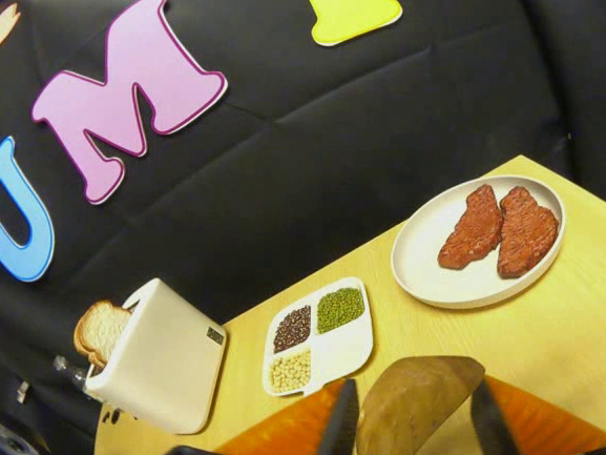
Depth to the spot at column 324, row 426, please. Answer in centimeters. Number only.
10.0
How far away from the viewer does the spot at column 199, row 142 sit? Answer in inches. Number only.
21.5
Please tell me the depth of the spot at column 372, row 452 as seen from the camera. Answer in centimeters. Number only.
8.4
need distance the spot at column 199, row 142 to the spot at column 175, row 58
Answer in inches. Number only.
7.0
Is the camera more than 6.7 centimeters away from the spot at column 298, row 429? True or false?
True.
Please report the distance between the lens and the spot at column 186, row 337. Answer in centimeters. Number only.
45.7
